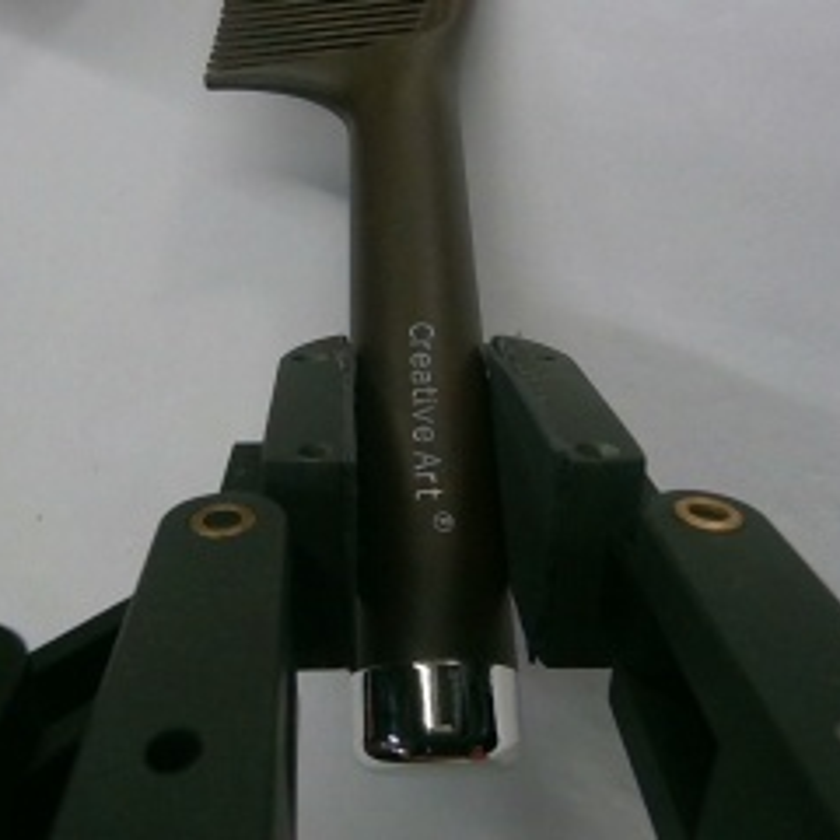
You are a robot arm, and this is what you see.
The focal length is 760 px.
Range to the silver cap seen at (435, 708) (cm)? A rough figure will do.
8 centimetres
